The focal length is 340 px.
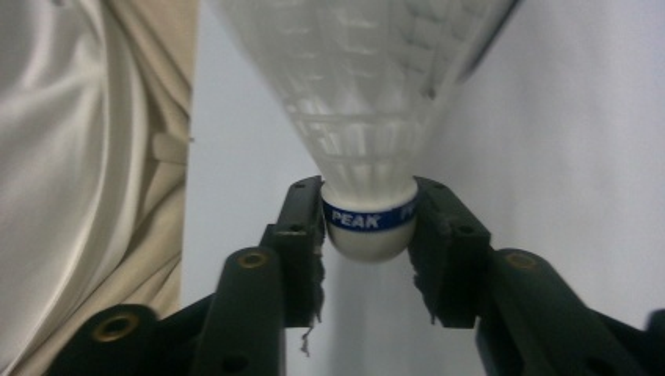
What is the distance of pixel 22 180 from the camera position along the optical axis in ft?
0.580

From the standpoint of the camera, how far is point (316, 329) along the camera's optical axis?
168 mm

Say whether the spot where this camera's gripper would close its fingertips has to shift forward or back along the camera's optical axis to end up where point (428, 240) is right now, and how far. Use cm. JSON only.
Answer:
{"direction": "back", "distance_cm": 3.5}

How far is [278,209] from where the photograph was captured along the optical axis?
172mm

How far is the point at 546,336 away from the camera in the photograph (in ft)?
0.157

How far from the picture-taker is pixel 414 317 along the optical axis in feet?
0.566

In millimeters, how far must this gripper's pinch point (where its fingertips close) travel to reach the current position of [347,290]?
74

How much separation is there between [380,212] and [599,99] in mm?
195

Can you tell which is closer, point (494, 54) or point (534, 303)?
point (534, 303)

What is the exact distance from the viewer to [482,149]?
0.184m

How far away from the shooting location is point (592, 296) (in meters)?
0.181

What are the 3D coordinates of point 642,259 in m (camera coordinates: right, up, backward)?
(0.170, -0.039, -0.186)

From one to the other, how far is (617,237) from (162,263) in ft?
0.886

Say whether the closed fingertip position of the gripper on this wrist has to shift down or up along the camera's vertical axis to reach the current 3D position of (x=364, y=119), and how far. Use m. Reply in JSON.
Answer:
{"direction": "up", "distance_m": 0.019}

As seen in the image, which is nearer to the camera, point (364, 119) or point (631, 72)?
point (364, 119)

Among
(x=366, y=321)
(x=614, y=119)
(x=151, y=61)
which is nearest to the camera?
(x=366, y=321)

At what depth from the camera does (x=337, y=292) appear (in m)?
0.171

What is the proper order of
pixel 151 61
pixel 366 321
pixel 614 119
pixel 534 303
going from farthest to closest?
pixel 151 61 → pixel 614 119 → pixel 366 321 → pixel 534 303

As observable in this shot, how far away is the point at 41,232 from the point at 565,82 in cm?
30.3

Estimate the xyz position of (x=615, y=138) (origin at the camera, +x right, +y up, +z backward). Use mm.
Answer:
(161, 28, -191)

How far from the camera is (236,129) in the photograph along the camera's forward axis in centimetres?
17.5

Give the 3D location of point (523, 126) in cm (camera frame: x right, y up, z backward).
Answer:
(10.6, 3.4, -18.8)

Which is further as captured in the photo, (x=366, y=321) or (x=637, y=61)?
(x=637, y=61)

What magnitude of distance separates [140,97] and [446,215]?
214 mm

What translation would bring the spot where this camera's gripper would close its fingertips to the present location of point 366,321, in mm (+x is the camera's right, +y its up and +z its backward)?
(8, -61, -58)

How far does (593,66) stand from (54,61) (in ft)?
1.026

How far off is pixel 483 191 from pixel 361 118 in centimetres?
14.3
